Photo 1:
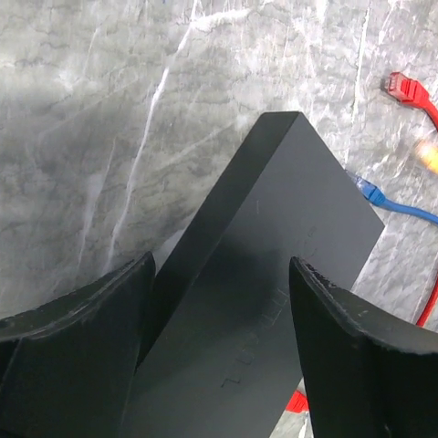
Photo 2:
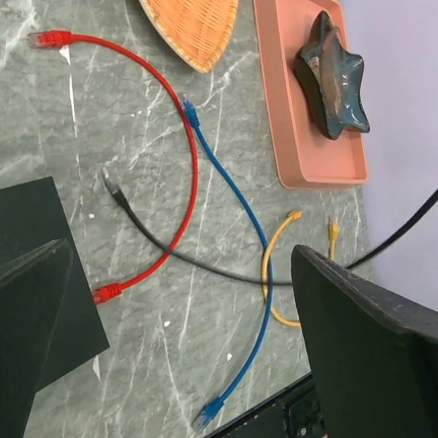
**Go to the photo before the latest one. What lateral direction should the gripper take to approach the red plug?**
right

